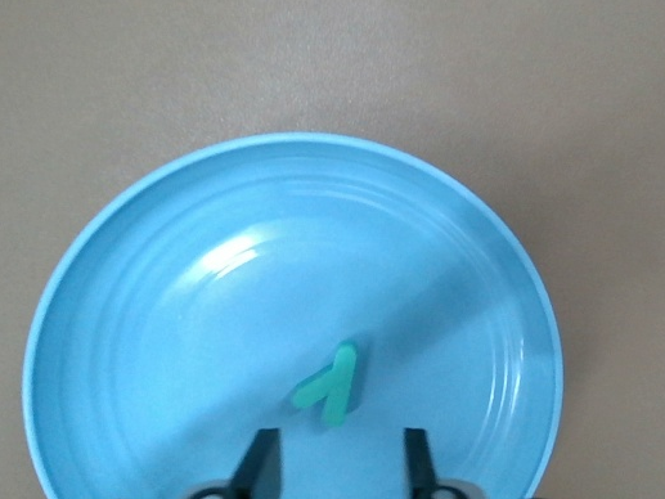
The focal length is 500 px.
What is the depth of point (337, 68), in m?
0.193
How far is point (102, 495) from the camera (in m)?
0.190
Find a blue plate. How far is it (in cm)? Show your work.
Position in the image: (149, 288)
Edge pixels: (26, 352), (561, 352)
Span in pixels = 561 - 26 = 535 px
Real span: about 19.2 cm
Distance from the camera = focal length * real span / span in pixels = 500 * 19.2 / 535 = 17.9 cm
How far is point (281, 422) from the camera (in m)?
0.204
